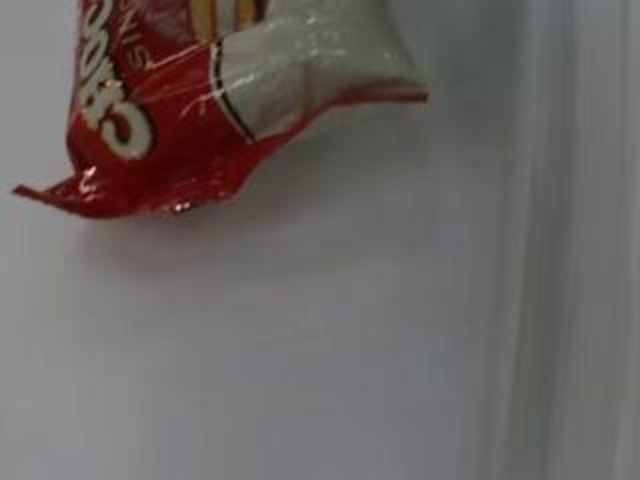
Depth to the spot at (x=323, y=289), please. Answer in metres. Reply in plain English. It's about 0.242m away.
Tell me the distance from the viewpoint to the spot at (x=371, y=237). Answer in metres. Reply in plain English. The depth is 0.243m.
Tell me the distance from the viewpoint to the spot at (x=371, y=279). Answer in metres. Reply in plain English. It's about 0.239m away.
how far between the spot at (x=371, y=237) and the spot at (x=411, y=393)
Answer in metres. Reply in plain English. roughly 0.062m
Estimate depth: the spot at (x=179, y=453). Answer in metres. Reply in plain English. It's 0.235m away.
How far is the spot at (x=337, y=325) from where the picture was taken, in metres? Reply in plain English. 0.237m.
